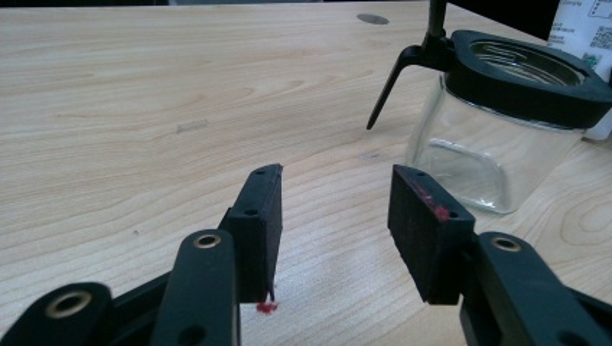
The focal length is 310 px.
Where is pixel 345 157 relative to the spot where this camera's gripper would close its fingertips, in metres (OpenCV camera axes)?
(0.018, -0.018, 0.104)

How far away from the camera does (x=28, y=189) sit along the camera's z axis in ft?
0.540

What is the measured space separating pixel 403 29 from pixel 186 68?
321 mm

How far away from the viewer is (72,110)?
21.9cm

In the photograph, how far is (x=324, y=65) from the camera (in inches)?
12.83

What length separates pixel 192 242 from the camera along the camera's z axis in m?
0.068

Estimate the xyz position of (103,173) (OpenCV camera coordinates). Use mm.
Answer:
(-117, 0, 179)

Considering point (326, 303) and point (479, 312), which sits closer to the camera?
point (479, 312)

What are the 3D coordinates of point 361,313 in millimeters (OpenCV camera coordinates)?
(24, 62, 137)

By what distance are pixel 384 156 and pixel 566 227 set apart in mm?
119

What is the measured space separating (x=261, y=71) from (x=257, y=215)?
251 millimetres

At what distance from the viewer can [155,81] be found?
10.28 inches

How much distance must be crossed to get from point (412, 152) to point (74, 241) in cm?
19.0

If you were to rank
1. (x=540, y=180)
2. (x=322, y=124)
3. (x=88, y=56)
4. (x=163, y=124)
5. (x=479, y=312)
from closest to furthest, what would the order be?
(x=479, y=312) → (x=540, y=180) → (x=163, y=124) → (x=322, y=124) → (x=88, y=56)

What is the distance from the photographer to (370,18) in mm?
476

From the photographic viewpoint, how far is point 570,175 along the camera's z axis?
0.769 feet

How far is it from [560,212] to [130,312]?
0.801 feet

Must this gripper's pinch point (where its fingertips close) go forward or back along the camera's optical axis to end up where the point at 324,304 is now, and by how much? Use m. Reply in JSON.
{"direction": "forward", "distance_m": 0.025}

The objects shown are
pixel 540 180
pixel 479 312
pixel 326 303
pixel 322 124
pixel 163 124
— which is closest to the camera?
pixel 479 312

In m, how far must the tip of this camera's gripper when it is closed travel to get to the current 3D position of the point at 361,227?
0.068

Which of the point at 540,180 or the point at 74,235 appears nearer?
the point at 74,235

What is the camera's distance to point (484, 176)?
0.178 m

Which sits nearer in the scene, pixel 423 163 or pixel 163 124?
pixel 423 163

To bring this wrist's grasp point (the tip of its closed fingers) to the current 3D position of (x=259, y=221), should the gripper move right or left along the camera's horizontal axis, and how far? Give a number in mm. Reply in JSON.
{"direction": "left", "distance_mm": 21}

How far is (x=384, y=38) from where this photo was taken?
0.413 metres

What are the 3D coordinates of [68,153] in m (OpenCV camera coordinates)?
(-0.143, -0.012, 0.187)

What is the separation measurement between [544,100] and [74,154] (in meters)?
0.252
